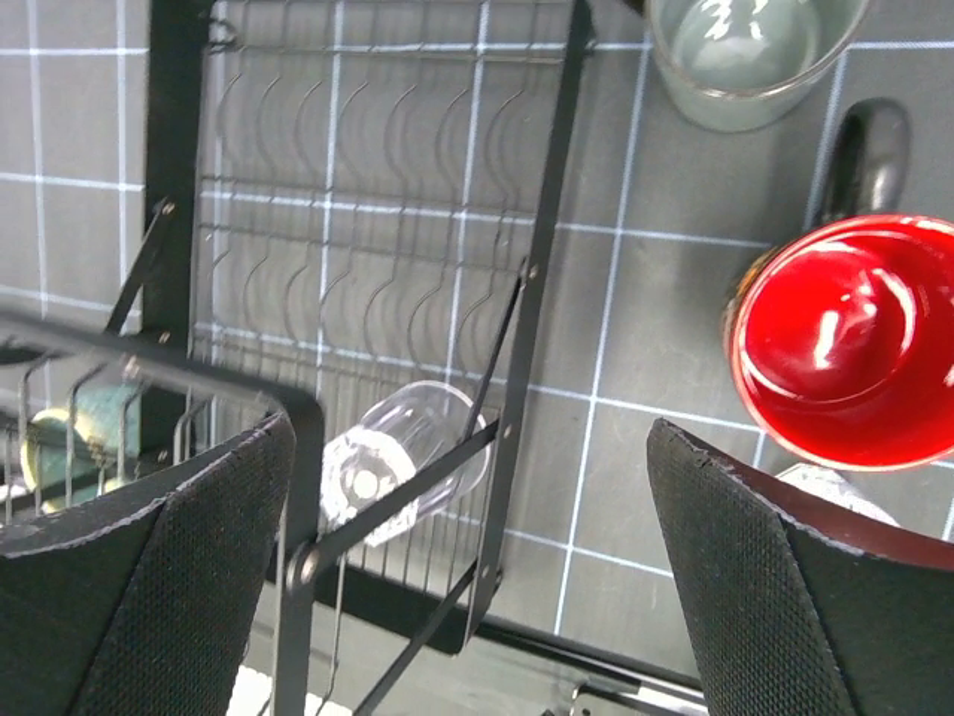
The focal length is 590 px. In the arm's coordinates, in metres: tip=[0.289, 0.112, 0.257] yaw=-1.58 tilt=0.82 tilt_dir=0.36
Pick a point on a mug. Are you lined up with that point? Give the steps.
Mug: at (45, 461)
Going straight down, the gripper lands at: (609, 342)
Gap right in the picture ≈ -0.376 m
Gap up in the picture ≈ -0.091 m
Picture right, in the arm's axes = (cos(yaw), sin(yaw)) = (cos(-1.58), sin(-1.58)) = (-0.009, -1.000)
Picture up, in the arm's axes = (-sin(yaw), cos(yaw)) = (1.000, -0.009)
Move = gap right * picture right + gap up * picture up = -0.376 * (-0.009, -1.000) + (-0.091) * (1.000, -0.009) = (-0.088, 0.377) m
Goal = tip + move = (0.289, 0.112) + (-0.088, 0.377) = (0.201, 0.489) m
Distance to move = sqrt((-0.088)^2 + 0.377^2) = 0.387 m
Lined up (within 0.02 m)? 0.387 >= 0.02, so no
